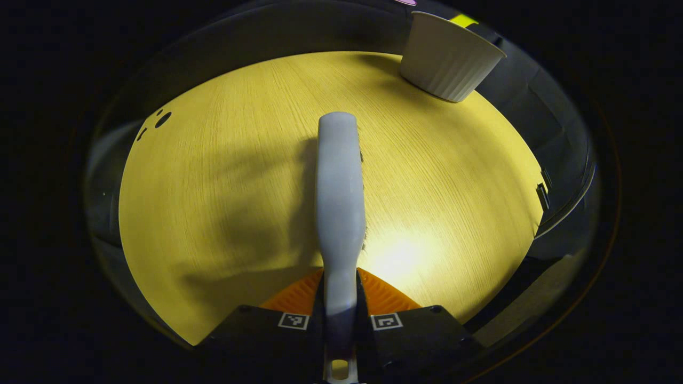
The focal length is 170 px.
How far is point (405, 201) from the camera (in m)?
0.166
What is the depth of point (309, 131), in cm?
18.3
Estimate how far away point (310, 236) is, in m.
0.147
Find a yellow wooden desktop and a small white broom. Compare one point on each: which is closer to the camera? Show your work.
Yellow wooden desktop: pixel (213, 186), depth ≈ 15.0 cm
Small white broom: pixel (338, 192), depth ≈ 11.9 cm
Compare the depths: 11.9 < 15.0
Answer: small white broom
